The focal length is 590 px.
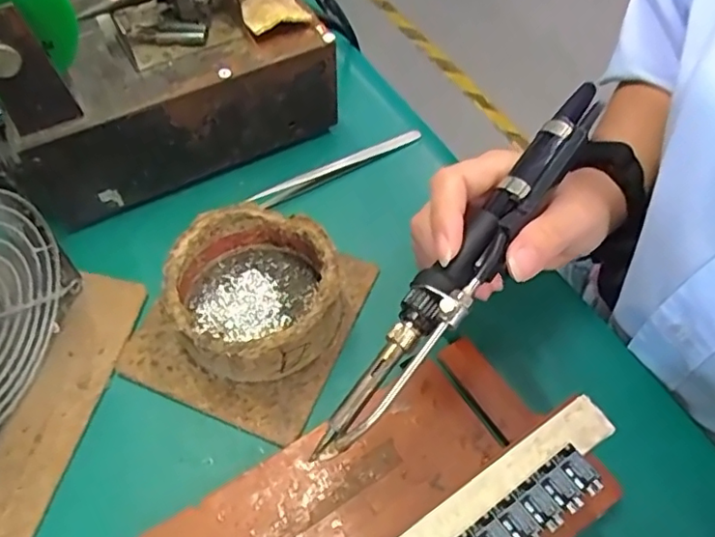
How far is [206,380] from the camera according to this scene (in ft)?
0.950

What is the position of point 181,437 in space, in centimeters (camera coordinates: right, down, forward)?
(-8.3, 7.9, 27.7)

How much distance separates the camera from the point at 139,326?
1.003 ft

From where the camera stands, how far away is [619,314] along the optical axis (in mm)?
314

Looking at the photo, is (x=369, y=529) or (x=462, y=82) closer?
(x=369, y=529)

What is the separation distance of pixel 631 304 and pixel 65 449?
0.282m

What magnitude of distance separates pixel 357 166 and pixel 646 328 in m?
0.189

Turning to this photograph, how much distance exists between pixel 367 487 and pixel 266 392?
67mm

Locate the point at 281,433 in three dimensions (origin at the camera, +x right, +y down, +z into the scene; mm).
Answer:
(-36, 77, 276)

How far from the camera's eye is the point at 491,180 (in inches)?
10.69

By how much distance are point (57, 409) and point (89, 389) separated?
16 millimetres

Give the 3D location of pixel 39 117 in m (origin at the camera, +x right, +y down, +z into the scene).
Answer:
(-0.153, -0.073, 0.282)

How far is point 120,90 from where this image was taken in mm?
312

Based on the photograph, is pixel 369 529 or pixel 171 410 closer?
pixel 369 529

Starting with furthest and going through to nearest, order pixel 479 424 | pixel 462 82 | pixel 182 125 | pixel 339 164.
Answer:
pixel 462 82
pixel 339 164
pixel 182 125
pixel 479 424

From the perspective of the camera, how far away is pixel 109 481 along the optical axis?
0.264 meters

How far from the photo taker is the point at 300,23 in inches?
13.21

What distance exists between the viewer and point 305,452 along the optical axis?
0.268 m

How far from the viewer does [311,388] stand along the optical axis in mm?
288

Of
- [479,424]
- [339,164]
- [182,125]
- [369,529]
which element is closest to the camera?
[369,529]

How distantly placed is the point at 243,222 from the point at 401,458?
14.2 centimetres

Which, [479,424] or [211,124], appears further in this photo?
[211,124]

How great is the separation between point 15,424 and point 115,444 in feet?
0.162
